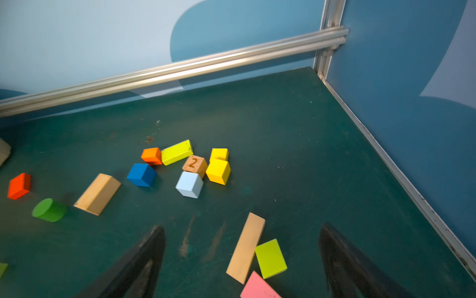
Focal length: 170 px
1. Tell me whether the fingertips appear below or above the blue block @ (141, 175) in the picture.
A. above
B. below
B
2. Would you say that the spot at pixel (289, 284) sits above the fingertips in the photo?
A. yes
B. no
B
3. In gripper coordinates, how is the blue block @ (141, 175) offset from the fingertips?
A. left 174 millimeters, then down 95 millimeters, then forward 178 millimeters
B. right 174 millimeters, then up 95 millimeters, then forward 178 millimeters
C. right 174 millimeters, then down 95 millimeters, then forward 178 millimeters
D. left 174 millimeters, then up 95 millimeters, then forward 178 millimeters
A
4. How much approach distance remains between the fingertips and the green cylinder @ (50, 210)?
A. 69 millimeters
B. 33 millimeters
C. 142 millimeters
C
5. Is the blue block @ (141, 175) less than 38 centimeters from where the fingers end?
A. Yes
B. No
A
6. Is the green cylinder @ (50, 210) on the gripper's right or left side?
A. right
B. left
B
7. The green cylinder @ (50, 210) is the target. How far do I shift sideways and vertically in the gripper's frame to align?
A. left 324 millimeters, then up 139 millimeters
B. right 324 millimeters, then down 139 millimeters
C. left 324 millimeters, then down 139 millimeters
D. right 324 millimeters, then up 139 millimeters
C
